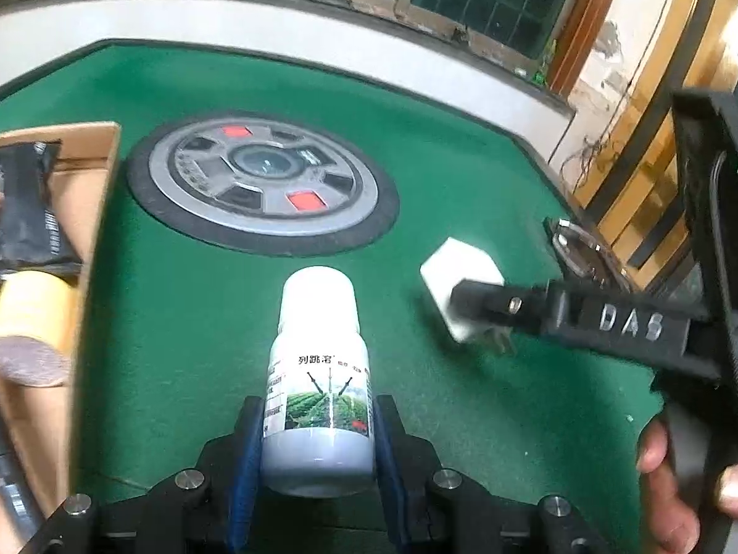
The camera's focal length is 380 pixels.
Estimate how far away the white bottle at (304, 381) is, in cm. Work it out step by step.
Physical size ≈ 3.2 cm
Opposite edges: (267, 381), (369, 381)
Size in the image = 369 - 267 = 102 px
Depth = focal length · physical size / size in the image = 380 · 3.2 / 102 = 11.9 cm
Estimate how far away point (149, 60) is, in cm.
46.3
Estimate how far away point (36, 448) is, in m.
0.119
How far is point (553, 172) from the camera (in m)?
0.545
